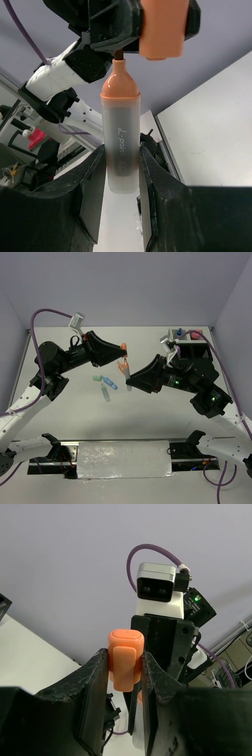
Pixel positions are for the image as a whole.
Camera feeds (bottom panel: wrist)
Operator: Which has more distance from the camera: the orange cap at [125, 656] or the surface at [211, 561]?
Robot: Of the surface at [211, 561] and the orange cap at [125, 656], the camera is farther from the surface at [211, 561].
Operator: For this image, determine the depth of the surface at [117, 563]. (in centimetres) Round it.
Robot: The surface at [117, 563] appears at a camera distance of 69 centimetres.
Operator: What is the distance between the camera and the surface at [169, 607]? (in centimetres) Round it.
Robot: Along the camera's viewing axis, the surface at [169, 607] is 25 centimetres out.
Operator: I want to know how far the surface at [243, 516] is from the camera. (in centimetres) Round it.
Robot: The surface at [243, 516] appears at a camera distance of 60 centimetres.
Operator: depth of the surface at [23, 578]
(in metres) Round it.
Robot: The range from the camera to the surface at [23, 578] is 0.73 metres.
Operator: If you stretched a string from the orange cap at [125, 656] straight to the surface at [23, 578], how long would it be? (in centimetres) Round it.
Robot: The vector from the orange cap at [125, 656] to the surface at [23, 578] has a length of 73 centimetres.
